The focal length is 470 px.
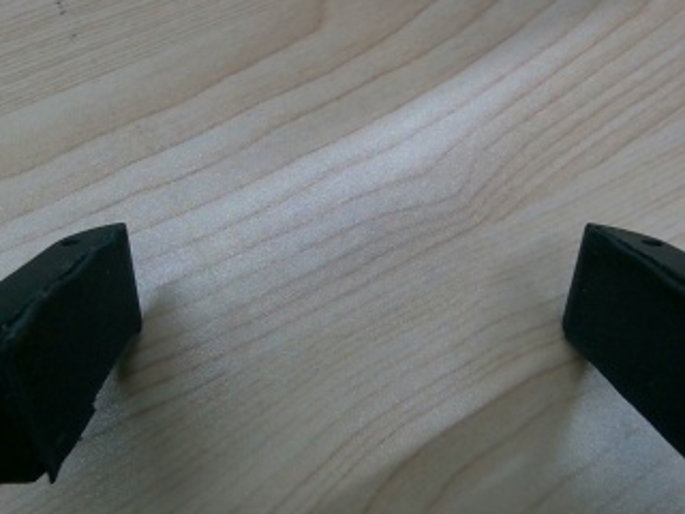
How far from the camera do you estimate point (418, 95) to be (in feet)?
0.406

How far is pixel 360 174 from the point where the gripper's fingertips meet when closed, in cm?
2.2

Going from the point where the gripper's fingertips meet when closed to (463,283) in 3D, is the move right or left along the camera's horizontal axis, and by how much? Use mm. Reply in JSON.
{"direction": "right", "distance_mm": 22}

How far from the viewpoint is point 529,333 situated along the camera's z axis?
101 mm

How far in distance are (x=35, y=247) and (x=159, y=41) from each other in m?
0.065

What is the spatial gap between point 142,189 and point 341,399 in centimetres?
6.7

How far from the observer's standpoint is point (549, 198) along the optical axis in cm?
11.4

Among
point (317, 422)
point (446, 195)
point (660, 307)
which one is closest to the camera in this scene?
point (660, 307)

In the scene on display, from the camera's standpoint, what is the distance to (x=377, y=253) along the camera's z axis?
0.348 feet

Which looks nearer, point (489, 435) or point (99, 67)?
point (489, 435)

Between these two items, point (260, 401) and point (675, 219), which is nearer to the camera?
point (260, 401)

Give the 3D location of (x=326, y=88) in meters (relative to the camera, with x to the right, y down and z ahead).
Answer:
(-0.004, -0.044, 0.123)

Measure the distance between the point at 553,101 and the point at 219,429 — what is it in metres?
0.115

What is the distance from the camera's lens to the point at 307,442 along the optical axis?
90 millimetres

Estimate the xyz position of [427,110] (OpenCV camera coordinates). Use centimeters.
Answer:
(2.2, -3.8, 12.2)

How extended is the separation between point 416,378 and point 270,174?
5.8cm

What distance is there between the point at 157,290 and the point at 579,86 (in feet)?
0.395

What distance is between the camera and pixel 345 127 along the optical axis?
118 millimetres

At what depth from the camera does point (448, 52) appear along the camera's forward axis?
13.0cm

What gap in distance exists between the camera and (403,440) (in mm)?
91

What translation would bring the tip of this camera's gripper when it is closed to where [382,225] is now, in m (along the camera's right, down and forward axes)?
(0.005, -0.009, -0.003)

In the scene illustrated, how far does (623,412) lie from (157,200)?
0.111 metres

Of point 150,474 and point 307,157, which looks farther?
point 307,157

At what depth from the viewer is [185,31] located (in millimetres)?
127

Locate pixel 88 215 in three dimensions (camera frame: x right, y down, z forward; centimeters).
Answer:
(-5.9, -1.0, 10.5)

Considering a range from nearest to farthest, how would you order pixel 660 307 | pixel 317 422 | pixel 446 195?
pixel 660 307
pixel 317 422
pixel 446 195

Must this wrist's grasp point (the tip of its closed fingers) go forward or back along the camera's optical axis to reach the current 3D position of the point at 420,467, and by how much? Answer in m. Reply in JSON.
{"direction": "back", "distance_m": 0.022}
